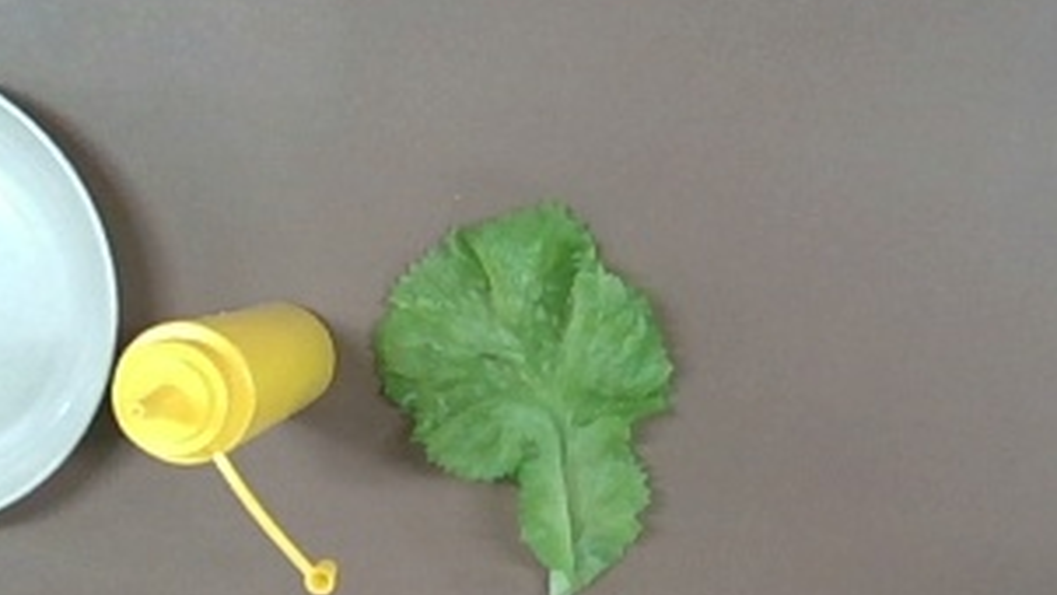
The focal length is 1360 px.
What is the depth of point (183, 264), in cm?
58.0
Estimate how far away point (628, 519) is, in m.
0.58
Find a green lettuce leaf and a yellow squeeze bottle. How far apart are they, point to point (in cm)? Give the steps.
Green lettuce leaf: pixel (519, 358), depth ~ 56.8 cm
Yellow squeeze bottle: pixel (211, 383), depth ~ 43.5 cm
Offset in the image plane ~ 9.2 cm
Depth offset = 56.8 - 43.5 = 13.3 cm
Distance = sqrt(offset in the image plane**2 + depth offset**2) = sqrt(9.2**2 + 13.3**2) = 16.2 cm
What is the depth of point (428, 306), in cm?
57.2
